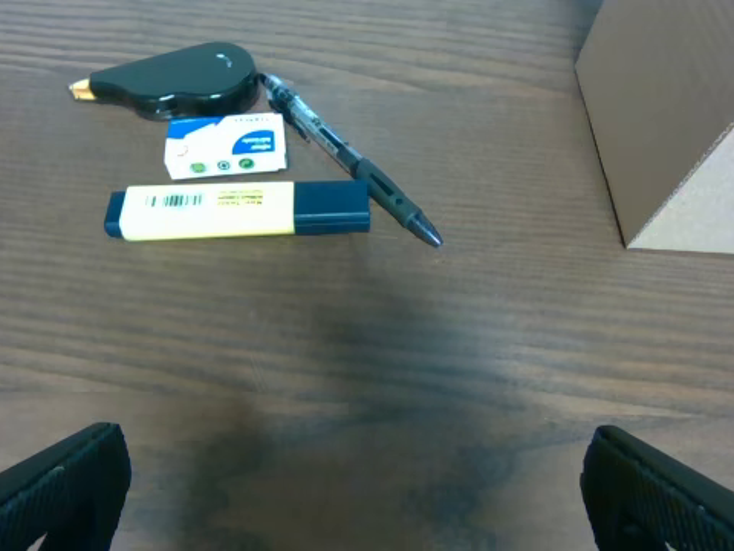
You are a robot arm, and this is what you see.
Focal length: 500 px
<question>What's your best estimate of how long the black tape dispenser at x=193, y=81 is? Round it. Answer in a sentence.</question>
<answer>The real-world length of the black tape dispenser at x=193, y=81 comes to approximately 10 cm.</answer>
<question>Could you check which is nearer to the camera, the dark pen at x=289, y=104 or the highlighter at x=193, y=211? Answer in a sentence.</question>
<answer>From the camera's viewpoint, the closer of the dark pen at x=289, y=104 and the highlighter at x=193, y=211 is the highlighter.</answer>
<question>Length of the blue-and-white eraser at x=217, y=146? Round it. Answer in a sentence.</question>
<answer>Tip to tip, the blue-and-white eraser at x=217, y=146 measures about 6 cm.</answer>
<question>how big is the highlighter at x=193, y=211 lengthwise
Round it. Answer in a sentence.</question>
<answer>Judging from the image, the highlighter at x=193, y=211 is about 11 cm long.</answer>
